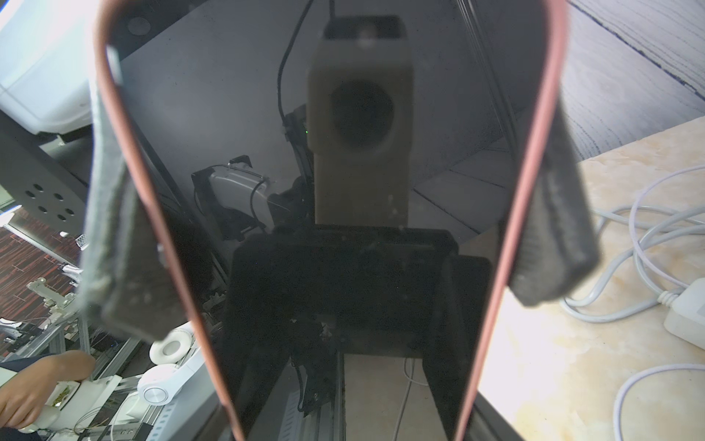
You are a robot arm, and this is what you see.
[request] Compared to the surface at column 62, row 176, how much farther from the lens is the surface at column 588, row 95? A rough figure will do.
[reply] 8 inches
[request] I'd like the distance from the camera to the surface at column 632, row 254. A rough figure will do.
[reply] 11 inches
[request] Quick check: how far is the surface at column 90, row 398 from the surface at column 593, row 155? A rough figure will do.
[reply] 50 inches
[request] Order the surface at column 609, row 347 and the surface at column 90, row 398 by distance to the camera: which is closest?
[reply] The surface at column 609, row 347
